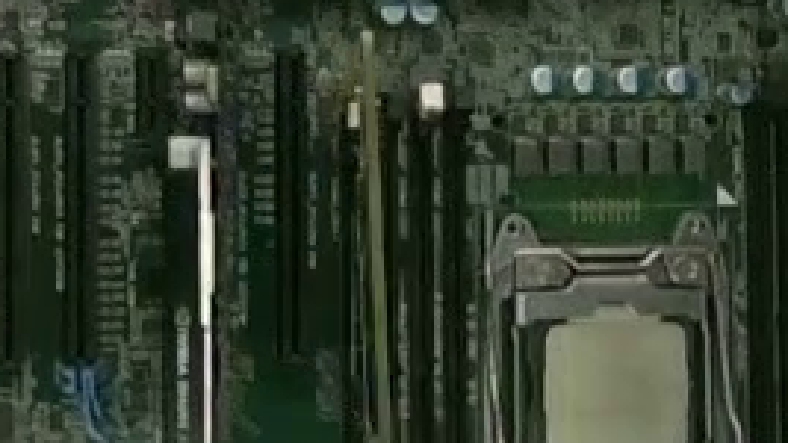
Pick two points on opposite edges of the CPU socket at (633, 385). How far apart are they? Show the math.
Real span: about 7.5 cm
Endpoints: (486, 389), (731, 383)
Span in the image = sqrt((731 - 486)^2 + (389 - 383)^2) = 245 px
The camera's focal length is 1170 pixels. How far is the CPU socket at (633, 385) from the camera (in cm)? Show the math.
Distance = focal length * real span / span in the image = 1170 * 7.5 / 245 = 35.8 cm
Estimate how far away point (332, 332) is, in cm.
34.7
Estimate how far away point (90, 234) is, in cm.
34.2
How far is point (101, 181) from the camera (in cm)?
34.4
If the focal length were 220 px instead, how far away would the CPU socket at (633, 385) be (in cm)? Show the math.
Distance = focal length * real span / span in the image = 220 * 7.5 / 245 = 6.7 cm
